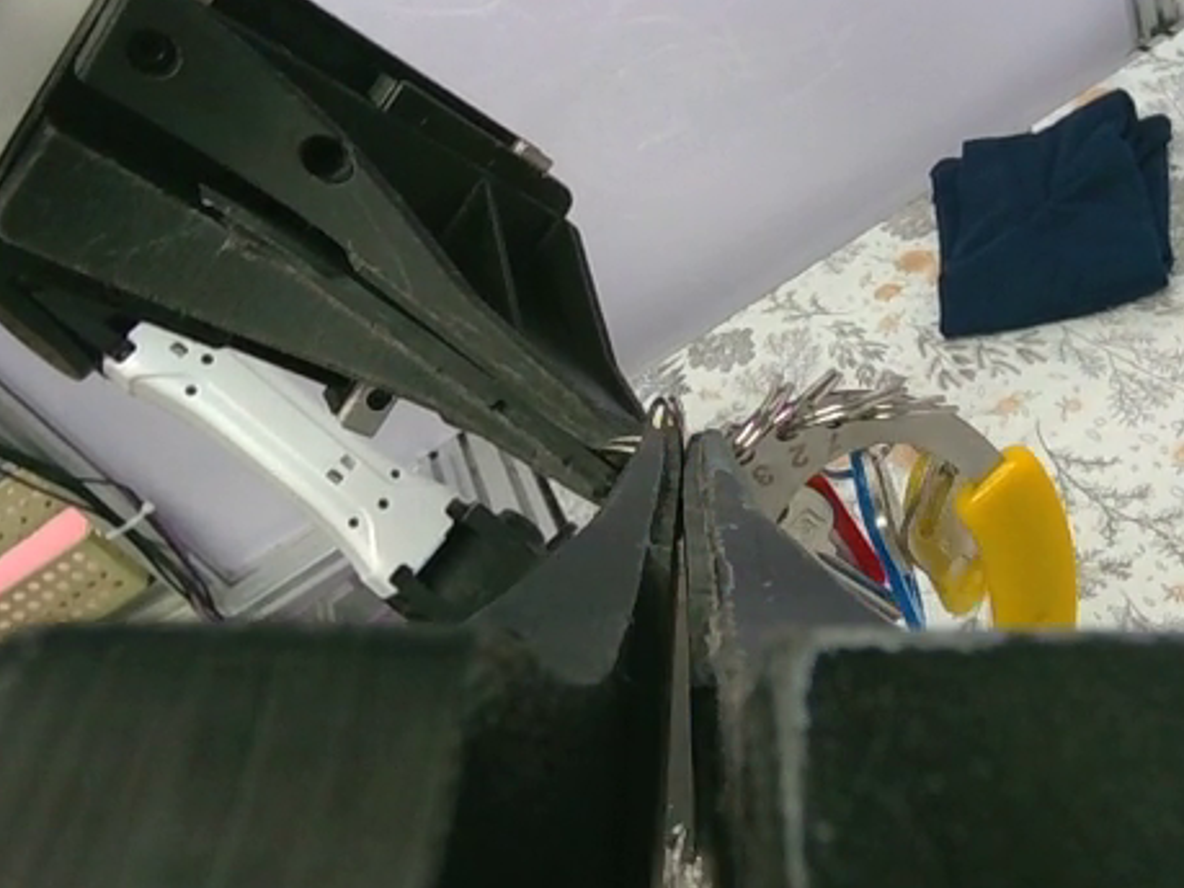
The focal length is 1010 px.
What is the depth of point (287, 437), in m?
0.540
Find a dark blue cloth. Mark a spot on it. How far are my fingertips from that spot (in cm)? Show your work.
Where the fingertips would meet: at (687, 450), depth ≈ 14.9 cm
Dark blue cloth: at (1053, 220), depth ≈ 73.9 cm
Forward = object depth - fingertip depth = 73.9 - 14.9 = 59.0 cm
Right of the fingertips ≈ 26.5 cm
Down from the fingertips ≈ -9.4 cm
Distance = √(forward² + right² + down²) = √(59.0² + 26.5² + (-9.4)²) = 65.4 cm
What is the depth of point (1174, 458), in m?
0.591
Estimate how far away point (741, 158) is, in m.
0.895
